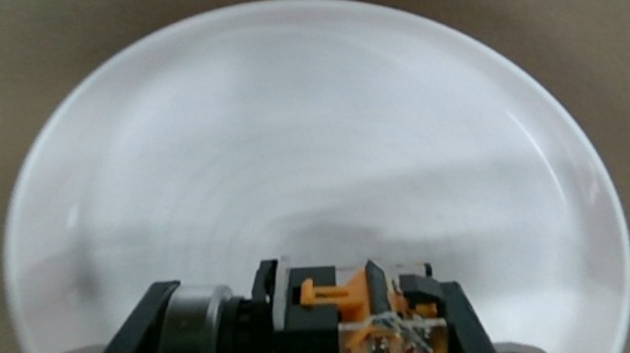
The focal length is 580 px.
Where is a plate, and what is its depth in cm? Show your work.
Location: (319, 133)
Edge pixels: (18, 181), (617, 196)
Span in the image = √((617 - 18)² + (196 - 181)²) = 599 px
Actual span ≈ 17.0 cm
Distance from the camera = focal length · actual span / span in the image = 580 · 17.0 / 599 = 16.5 cm
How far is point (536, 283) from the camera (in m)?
0.178
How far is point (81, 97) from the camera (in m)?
0.155
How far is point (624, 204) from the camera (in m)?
0.175
